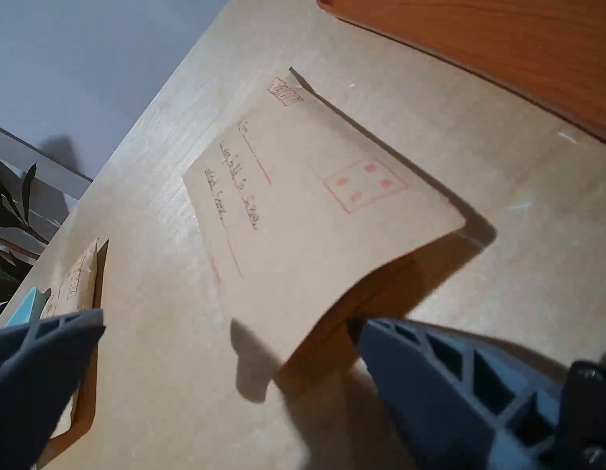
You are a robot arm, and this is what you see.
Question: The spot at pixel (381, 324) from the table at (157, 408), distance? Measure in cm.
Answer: Approximately 13.5 centimetres

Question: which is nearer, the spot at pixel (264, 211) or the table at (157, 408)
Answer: The spot at pixel (264, 211)

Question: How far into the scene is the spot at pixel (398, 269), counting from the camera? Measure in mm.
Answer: Approximately 134 millimetres

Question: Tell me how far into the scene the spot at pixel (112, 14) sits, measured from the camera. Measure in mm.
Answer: Approximately 1184 millimetres

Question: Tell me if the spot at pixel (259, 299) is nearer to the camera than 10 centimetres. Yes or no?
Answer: No

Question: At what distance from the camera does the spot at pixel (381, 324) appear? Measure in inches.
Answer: Approximately 4.2 inches

